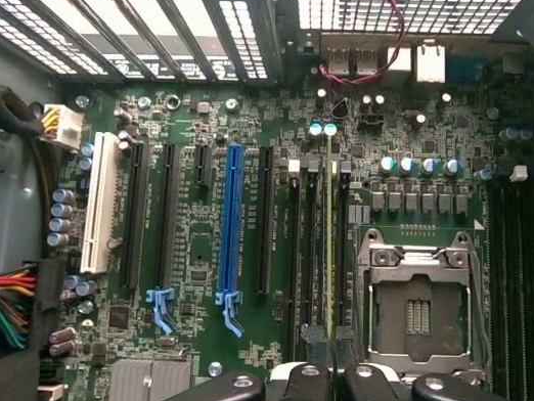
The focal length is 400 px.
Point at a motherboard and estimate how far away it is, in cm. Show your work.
Location: (235, 217)
Opposite edges: (63, 257), (489, 237)
Span in the image = sqrt((489 - 63)^2 + (257 - 237)^2) = 426 px
Physical span: about 26.6 cm
Distance from the camera = focal length * physical span / span in the image = 400 * 26.6 / 426 = 25.0 cm
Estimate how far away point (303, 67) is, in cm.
26.6
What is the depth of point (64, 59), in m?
0.237
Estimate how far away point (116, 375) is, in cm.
23.3
